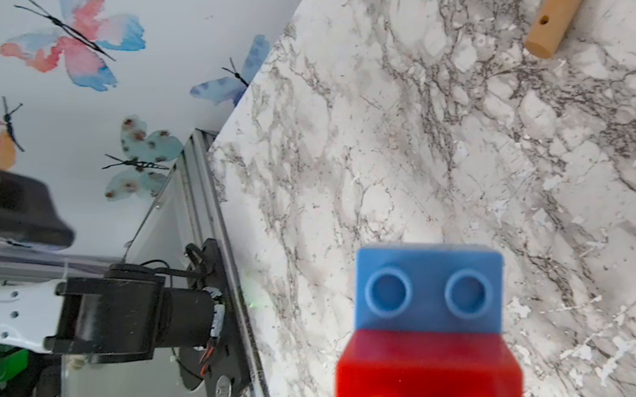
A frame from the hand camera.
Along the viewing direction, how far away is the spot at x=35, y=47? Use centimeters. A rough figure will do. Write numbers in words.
Sixty centimetres
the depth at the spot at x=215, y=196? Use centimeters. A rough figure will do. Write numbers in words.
Sixty-three centimetres
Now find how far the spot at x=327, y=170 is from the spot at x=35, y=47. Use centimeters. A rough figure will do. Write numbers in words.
Forty-one centimetres
